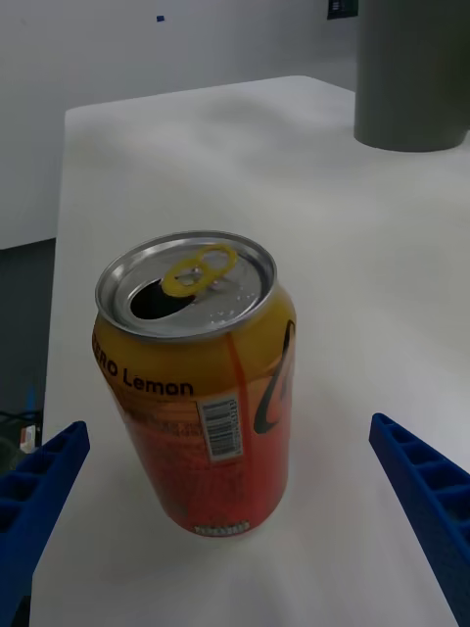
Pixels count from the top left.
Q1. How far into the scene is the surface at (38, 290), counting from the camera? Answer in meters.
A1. It's roughly 1.617 meters from the lens.

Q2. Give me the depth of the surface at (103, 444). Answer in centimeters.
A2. It's roughly 21.4 centimeters from the lens.

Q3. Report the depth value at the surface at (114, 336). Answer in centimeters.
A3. Somewhere near 10.5 centimeters.

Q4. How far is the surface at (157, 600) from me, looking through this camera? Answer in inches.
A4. It's about 6.1 inches away.

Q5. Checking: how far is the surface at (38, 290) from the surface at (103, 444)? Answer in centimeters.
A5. 159.7 centimeters or so.

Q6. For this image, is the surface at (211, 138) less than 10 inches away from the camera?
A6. No

